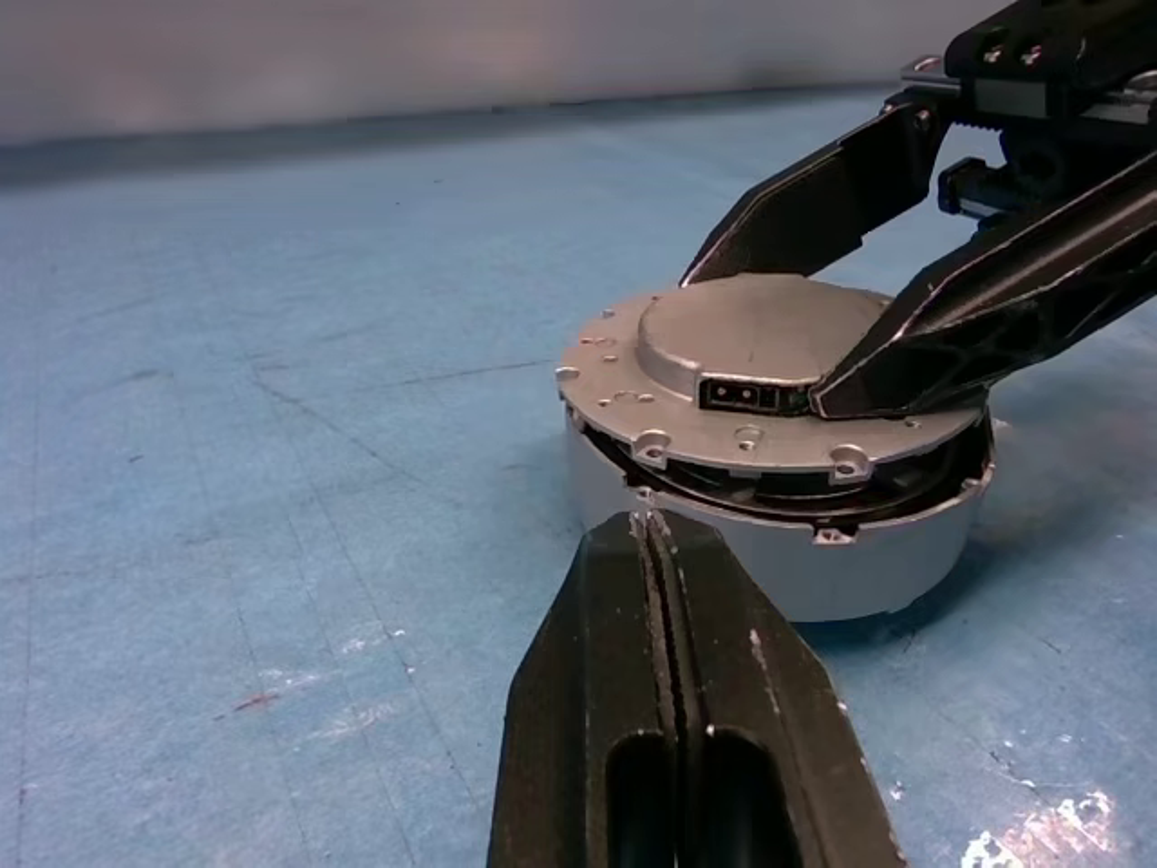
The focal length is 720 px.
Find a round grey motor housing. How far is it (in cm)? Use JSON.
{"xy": [845, 516], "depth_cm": 12.5}
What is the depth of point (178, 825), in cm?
11.2
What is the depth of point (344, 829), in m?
0.112
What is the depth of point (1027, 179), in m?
0.161
